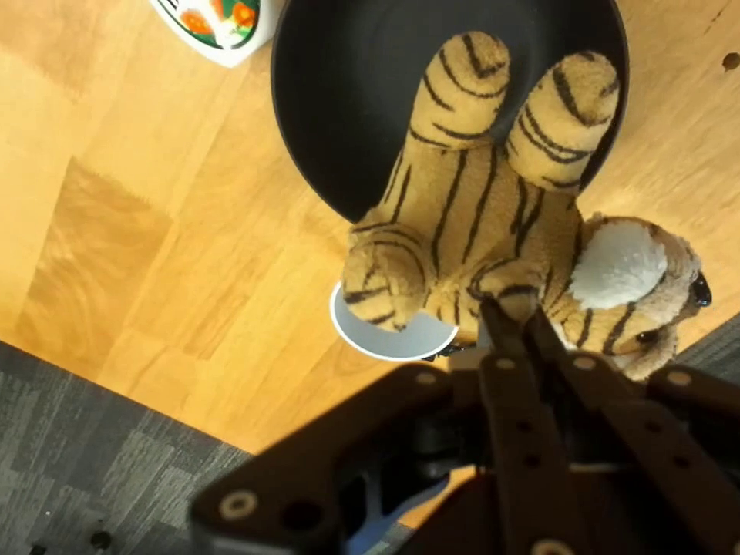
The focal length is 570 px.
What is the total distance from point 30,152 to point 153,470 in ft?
6.138

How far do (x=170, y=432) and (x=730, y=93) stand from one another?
73.78 inches

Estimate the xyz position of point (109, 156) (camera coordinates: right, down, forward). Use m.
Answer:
(-0.177, -0.082, 0.399)

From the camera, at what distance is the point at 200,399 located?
0.548 metres

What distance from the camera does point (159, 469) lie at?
2019 millimetres

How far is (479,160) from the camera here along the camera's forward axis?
168mm

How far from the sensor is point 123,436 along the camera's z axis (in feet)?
6.317

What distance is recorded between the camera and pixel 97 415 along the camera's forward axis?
187.1 centimetres

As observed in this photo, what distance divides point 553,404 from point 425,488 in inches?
1.36

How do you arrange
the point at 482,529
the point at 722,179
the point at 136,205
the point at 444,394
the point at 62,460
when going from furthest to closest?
the point at 62,460 > the point at 136,205 > the point at 722,179 > the point at 444,394 > the point at 482,529

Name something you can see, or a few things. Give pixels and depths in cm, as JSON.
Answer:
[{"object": "bowl", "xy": [342, 100], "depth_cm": 32.6}, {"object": "toy", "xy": [482, 205], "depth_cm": 16.6}]

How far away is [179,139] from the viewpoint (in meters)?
0.383

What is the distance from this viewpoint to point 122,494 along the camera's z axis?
2.159 metres

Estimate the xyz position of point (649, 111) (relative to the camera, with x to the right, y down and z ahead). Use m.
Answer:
(0.164, -0.098, 0.323)

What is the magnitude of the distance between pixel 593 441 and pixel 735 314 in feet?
1.217

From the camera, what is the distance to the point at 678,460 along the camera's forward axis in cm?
8.6

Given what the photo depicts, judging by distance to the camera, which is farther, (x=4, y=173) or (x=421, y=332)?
(x=4, y=173)

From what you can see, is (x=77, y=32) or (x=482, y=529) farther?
(x=77, y=32)
